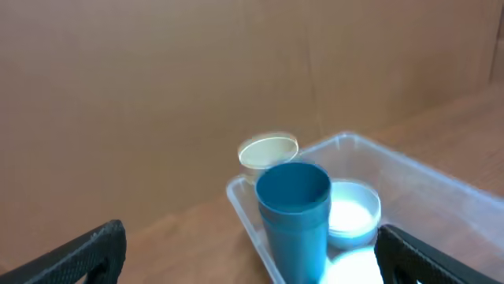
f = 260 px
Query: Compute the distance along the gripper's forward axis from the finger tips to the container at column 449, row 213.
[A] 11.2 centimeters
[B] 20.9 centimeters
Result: B
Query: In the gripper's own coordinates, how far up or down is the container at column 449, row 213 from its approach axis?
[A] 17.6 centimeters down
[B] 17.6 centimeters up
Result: A
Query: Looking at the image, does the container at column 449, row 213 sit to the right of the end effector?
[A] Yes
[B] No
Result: A
